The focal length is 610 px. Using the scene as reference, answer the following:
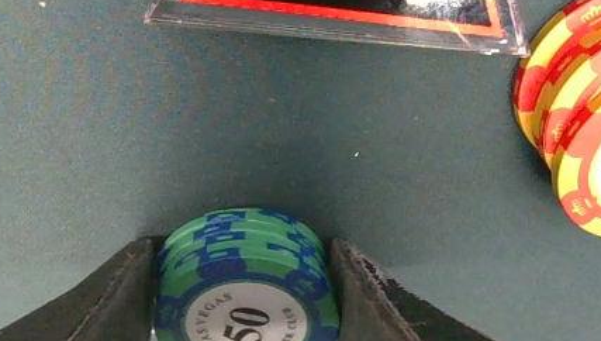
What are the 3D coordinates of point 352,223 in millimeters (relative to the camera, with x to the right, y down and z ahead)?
(12, 12, 146)

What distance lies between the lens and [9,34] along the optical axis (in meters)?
0.115

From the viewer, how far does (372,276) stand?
0.121 meters

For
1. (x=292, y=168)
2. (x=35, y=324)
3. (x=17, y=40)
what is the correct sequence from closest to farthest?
(x=35, y=324)
(x=17, y=40)
(x=292, y=168)

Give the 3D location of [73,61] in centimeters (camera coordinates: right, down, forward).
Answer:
(-4.5, -2.2, 11.9)

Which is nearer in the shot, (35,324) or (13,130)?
(35,324)

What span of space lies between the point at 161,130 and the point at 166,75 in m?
0.013

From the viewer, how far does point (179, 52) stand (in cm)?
11.9

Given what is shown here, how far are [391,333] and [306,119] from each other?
0.053m

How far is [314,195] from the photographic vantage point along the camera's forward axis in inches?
5.52

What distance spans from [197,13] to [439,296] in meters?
0.096

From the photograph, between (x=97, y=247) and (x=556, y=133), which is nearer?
(x=556, y=133)

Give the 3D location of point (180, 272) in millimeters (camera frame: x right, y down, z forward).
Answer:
(-25, 21, 126)

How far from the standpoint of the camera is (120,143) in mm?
130

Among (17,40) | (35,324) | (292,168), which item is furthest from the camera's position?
(292,168)

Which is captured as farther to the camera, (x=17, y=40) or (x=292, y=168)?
(x=292, y=168)

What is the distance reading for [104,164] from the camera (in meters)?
0.132

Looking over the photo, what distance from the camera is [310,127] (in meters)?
0.130

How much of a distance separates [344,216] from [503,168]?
0.037m

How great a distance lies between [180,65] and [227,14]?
0.68 inches

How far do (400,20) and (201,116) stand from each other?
4.4 cm

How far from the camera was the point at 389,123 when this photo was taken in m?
0.131

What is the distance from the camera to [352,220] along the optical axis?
0.476 ft
